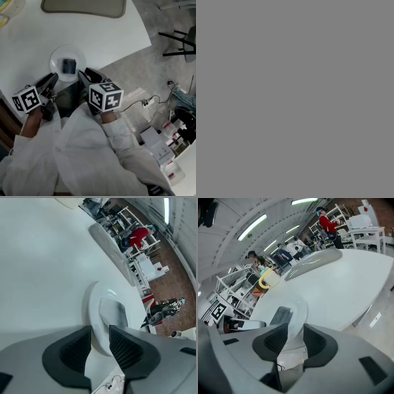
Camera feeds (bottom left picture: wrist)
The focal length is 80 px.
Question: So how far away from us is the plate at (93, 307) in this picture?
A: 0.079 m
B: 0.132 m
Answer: B

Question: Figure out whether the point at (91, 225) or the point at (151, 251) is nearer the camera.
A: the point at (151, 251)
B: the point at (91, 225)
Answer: B

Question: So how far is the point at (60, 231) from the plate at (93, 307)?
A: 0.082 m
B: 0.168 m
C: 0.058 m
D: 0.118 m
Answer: B

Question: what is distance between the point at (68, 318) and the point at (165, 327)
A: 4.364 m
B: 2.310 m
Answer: A

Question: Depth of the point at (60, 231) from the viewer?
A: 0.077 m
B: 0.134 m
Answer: B

